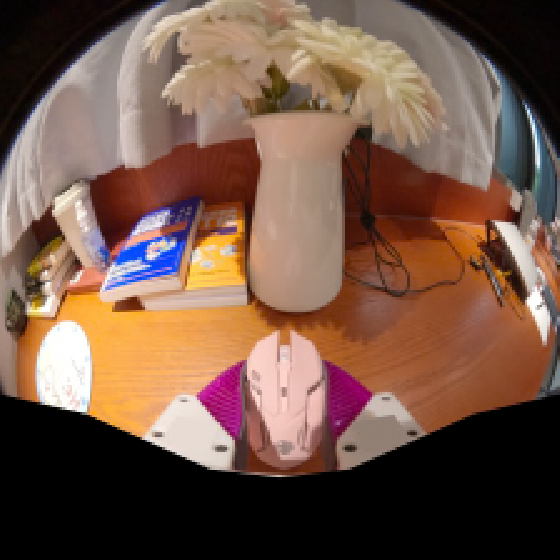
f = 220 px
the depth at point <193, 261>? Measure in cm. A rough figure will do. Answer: 28
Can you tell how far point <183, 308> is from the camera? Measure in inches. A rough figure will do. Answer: 11
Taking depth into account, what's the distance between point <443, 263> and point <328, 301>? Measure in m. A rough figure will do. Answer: 0.28
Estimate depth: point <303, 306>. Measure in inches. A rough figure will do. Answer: 10
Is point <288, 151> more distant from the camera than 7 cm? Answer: yes
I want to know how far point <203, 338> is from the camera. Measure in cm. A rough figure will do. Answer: 24
